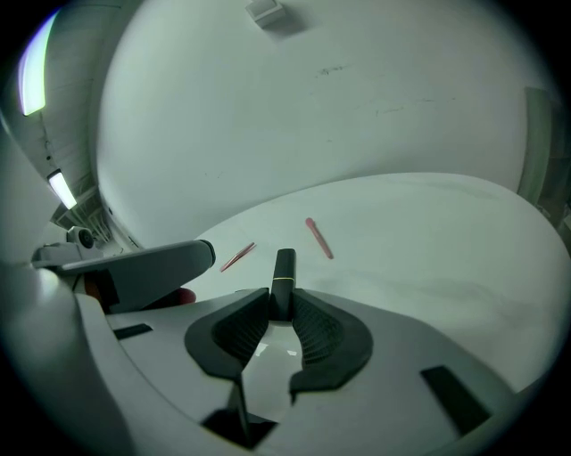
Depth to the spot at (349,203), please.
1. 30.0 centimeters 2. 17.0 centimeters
1. 30.0 centimeters
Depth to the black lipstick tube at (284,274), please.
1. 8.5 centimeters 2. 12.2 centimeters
2. 12.2 centimeters
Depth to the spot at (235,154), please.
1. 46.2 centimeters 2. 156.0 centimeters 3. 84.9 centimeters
1. 46.2 centimeters
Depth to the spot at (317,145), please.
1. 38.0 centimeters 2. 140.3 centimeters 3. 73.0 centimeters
1. 38.0 centimeters
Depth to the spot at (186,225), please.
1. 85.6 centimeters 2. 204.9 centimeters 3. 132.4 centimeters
1. 85.6 centimeters
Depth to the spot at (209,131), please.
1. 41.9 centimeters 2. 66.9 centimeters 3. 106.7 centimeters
1. 41.9 centimeters
